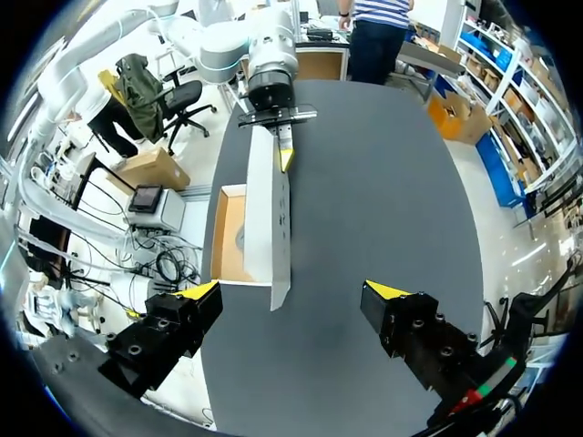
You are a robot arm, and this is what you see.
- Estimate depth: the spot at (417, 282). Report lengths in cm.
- 32.5 cm.
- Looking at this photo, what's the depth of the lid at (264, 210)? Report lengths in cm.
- 20.2 cm.
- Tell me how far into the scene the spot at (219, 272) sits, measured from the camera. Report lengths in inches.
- 14.1 in.
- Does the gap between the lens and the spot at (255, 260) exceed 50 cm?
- No.
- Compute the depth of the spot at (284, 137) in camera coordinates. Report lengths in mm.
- 292 mm.
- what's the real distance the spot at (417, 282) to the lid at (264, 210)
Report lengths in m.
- 0.345 m.
